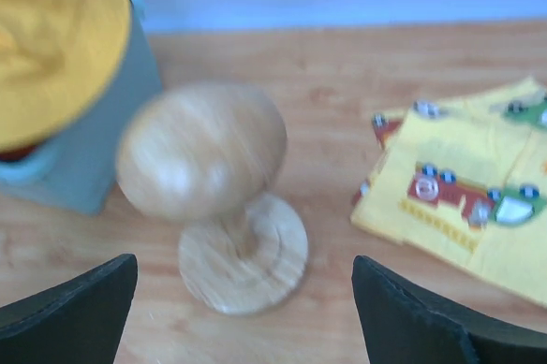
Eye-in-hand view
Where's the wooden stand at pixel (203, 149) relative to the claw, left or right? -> left
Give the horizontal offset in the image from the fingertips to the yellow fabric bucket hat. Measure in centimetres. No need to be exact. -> 20 left
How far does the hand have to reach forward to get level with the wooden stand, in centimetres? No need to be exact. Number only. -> 10
